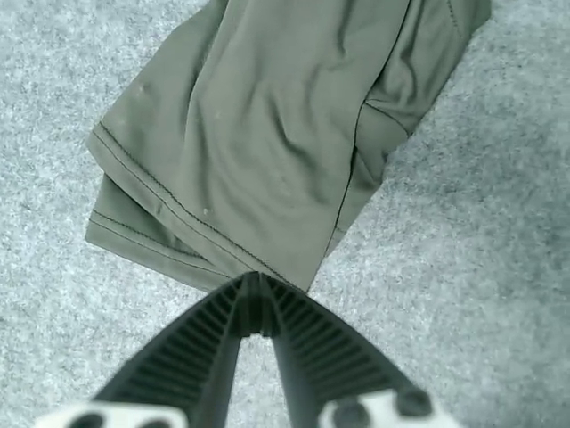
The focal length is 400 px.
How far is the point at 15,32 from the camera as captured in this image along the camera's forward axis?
255mm

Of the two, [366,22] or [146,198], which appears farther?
[146,198]

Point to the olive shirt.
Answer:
(266, 134)

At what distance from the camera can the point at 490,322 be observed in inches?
8.94

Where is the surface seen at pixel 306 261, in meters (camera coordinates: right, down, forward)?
(0.013, 0.027, 0.233)

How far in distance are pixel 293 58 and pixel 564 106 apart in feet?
0.48

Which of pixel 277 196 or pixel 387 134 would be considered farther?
pixel 277 196

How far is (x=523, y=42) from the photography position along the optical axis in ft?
0.70

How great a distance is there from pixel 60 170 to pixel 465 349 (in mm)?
270

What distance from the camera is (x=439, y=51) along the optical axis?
0.21 metres

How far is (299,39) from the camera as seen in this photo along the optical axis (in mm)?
213

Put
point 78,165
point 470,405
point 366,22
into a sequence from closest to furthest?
point 366,22, point 470,405, point 78,165

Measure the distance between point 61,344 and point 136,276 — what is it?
7.2cm

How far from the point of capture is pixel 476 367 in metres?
0.23

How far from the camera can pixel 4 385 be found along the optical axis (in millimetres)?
276

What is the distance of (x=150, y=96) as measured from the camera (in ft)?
0.78

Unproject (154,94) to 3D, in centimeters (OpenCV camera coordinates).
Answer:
(-7.6, -7.1, 23.7)

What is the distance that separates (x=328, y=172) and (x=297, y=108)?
0.04 metres
